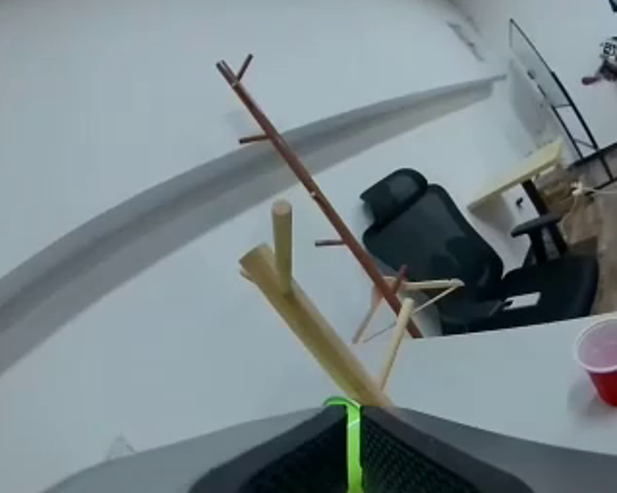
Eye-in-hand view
- Can you see the tree?
- Yes.
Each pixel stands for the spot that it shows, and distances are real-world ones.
- Kindly provide the distance between pixel (298, 354) and pixel (246, 74).
- I get 1096 millimeters.
